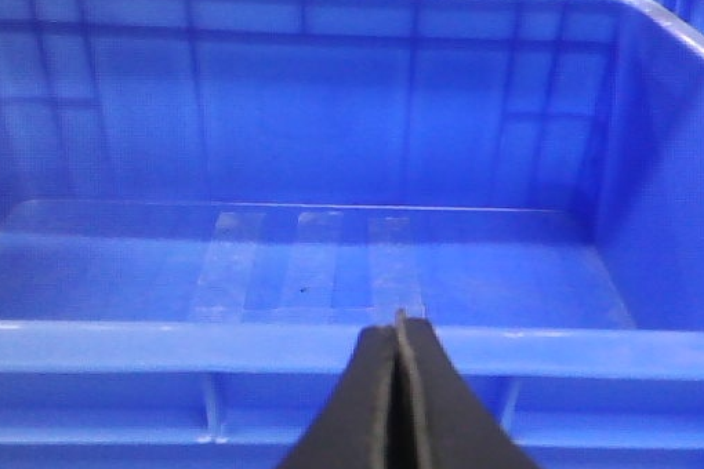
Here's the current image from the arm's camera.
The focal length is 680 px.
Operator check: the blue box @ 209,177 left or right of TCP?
left
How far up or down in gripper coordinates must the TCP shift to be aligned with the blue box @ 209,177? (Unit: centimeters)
8.9 cm down
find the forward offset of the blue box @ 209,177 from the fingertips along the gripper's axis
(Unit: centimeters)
approx. 35.1 cm
